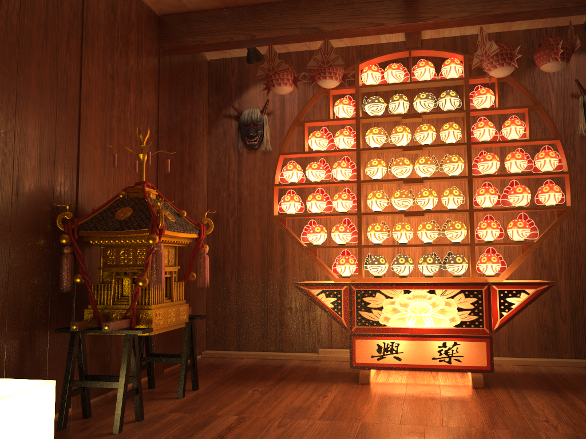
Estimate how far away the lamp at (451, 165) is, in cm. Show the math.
Endpoints: (439, 165), (464, 165)
Actual size ≈ 16.6 cm
Apparent size = 464 - 439 = 25 px
Focal length ≈ 510 px
Distance from the camera = focal length * actual size / apparent size = 510 * 16.6 / 25 = 338.6 cm
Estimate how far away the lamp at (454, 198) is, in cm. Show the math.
Endpoints: (443, 205), (461, 191)
Actual size ≈ 14.8 cm
Apparent size = sqrt((461 - 443)^2 + (205 - 191)^2) = 23 px
Distance from the camera = focal length * actual size / apparent size = 510 * 14.8 / 23 = 328.2 cm
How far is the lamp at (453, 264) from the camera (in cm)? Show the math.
Endpoints: (445, 256), (466, 270)
Actual size ≈ 16.9 cm
Apparent size = sqrt((466 - 445)^2 + (270 - 256)^2) = 25 px
Distance from the camera = focal length * actual size / apparent size = 510 * 16.9 / 25 = 344.8 cm
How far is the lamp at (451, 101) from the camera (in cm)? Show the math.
Endpoints: (438, 101), (461, 101)
Actual size ≈ 15.8 cm
Apparent size = 461 - 438 = 23 px
Distance from the camera = focal length * actual size / apparent size = 510 * 15.8 / 23 = 350.3 cm
